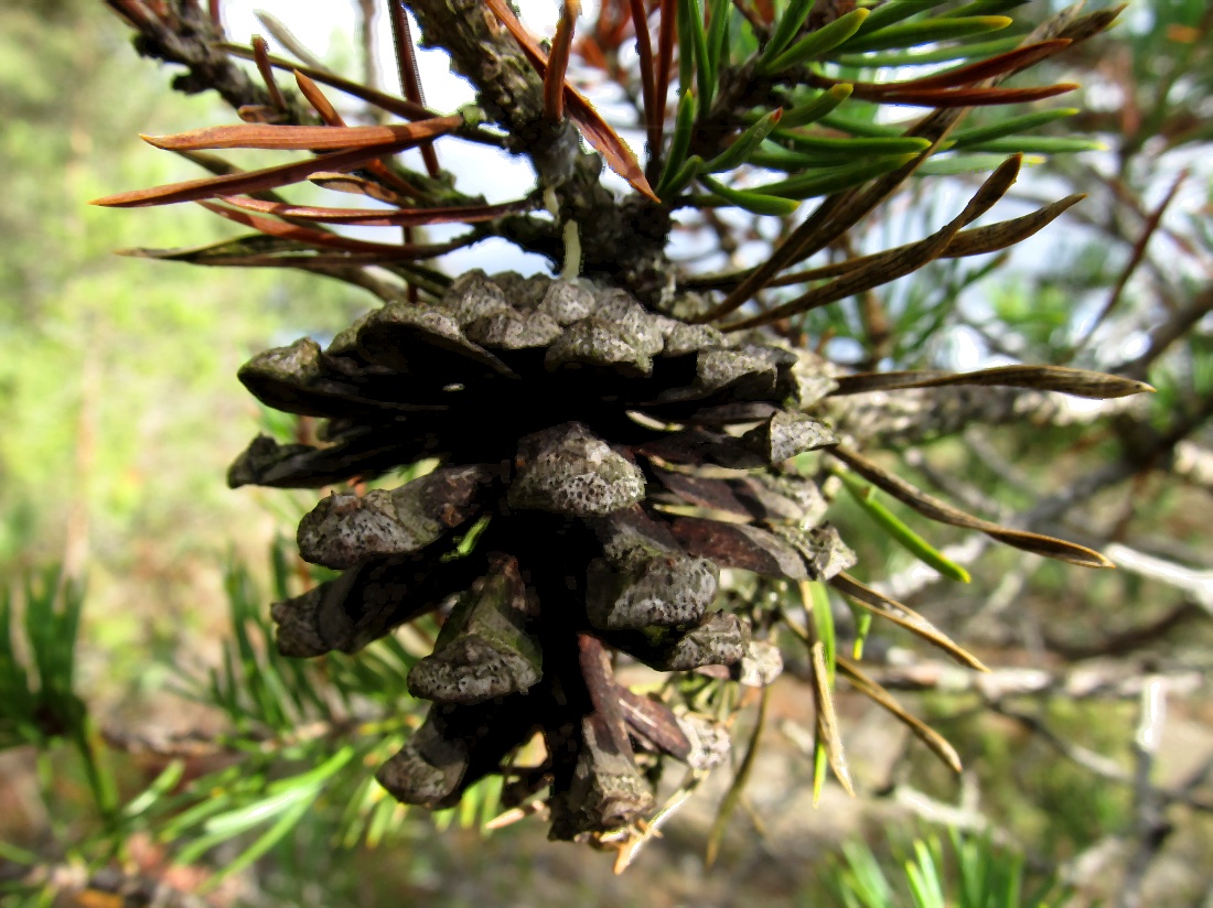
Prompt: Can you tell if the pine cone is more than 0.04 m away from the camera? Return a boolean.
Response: True

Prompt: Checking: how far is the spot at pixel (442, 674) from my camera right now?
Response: 0.052 m.

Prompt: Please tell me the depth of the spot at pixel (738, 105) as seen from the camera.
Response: 0.062 m.

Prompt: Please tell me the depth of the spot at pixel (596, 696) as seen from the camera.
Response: 0.059 m.

